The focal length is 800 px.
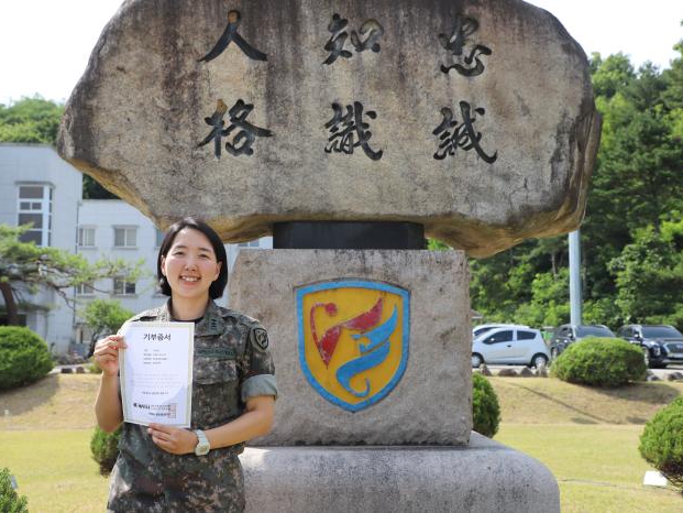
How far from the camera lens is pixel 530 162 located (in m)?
5.22

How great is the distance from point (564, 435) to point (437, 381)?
895 cm

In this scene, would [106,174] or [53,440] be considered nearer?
[106,174]

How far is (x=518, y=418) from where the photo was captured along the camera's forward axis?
15.1 m

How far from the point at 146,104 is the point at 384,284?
6.07 feet

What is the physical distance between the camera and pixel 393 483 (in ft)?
14.2

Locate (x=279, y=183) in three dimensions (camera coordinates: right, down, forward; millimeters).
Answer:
(-386, -459, 4986)

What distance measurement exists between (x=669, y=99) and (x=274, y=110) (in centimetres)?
3124

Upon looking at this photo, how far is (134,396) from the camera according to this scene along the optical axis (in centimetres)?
257

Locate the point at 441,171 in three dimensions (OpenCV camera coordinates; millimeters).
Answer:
(641, -546, 5115)

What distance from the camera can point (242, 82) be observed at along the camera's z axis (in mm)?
5036

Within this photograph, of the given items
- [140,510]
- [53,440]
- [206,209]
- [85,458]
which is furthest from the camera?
[53,440]

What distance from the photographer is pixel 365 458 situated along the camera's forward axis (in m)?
4.41

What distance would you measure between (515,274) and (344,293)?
37.1 meters

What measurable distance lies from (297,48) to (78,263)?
2065cm

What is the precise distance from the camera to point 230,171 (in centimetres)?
496

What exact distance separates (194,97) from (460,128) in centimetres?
171

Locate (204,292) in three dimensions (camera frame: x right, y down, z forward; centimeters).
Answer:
(-48, 12, 277)

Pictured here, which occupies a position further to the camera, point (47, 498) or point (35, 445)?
point (35, 445)

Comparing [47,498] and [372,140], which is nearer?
[372,140]

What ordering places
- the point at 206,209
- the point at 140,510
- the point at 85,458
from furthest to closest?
the point at 85,458
the point at 206,209
the point at 140,510

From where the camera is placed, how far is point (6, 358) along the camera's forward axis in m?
16.2

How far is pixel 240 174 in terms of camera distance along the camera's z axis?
195 inches
